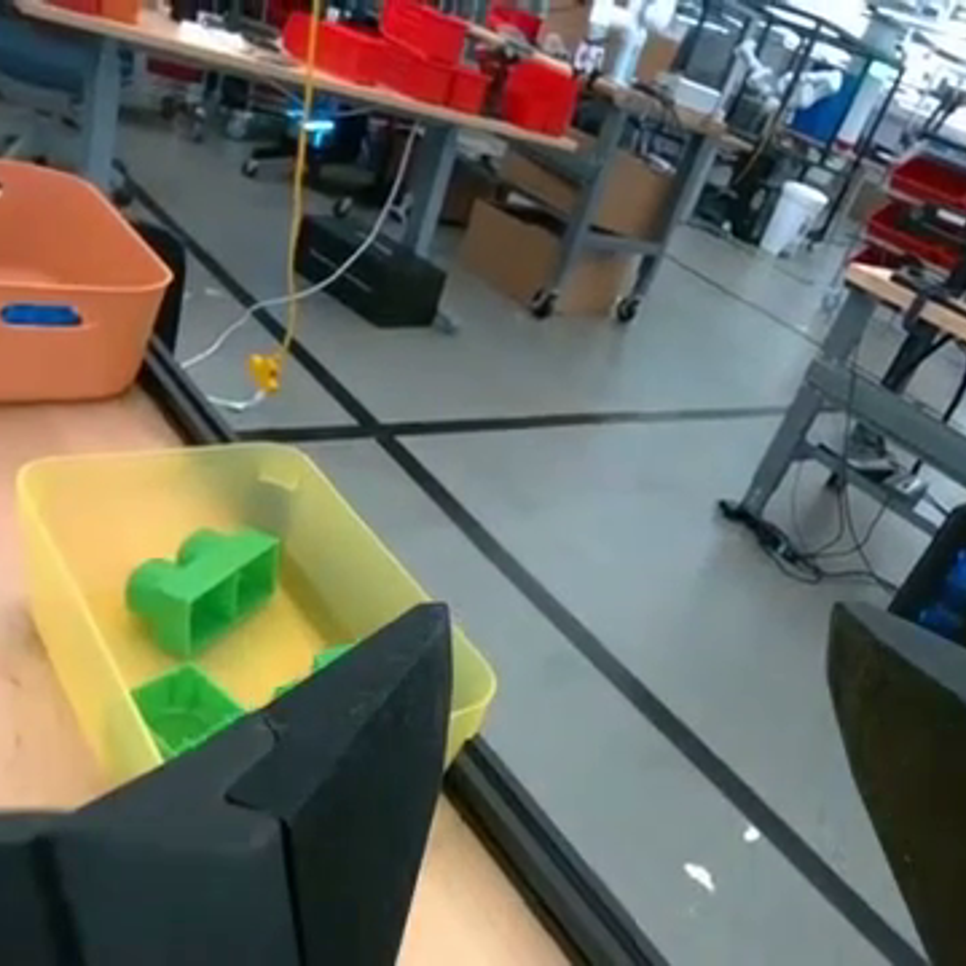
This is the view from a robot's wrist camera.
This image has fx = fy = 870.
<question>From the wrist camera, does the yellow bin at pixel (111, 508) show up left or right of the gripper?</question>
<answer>left</answer>
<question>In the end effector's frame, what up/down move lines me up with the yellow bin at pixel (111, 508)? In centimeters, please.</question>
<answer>down: 8</answer>
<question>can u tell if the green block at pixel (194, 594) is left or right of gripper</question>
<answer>left</answer>
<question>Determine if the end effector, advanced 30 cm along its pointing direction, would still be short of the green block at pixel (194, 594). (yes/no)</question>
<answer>No.</answer>
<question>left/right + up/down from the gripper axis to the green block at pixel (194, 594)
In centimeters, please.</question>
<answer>left: 16 and down: 11</answer>
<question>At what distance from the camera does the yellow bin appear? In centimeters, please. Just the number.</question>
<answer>37</answer>
